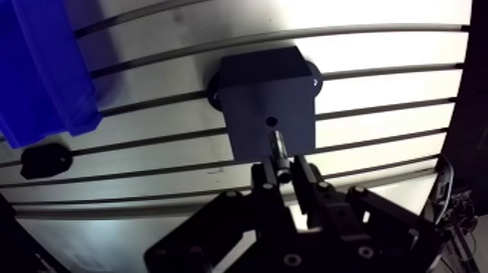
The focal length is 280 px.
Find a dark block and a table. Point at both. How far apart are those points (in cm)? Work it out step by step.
Dark block: at (265, 94), depth: about 21.1 cm
Table: at (385, 44), depth: about 24.9 cm
Difference in the image plane: about 15.0 cm
Depth difference = 24.9 - 21.1 = 3.8 cm
Straight-line distance = sqrt(difference in the image plane^2 + depth difference^2) = sqrt(15.0^2 + 3.8^2) = 15.5 cm
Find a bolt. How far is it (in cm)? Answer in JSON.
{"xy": [277, 145], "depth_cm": 18.9}
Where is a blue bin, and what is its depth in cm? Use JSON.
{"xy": [37, 64], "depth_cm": 18.3}
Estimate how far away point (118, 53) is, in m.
0.260
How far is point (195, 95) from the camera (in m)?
0.299
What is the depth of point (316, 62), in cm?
26.6
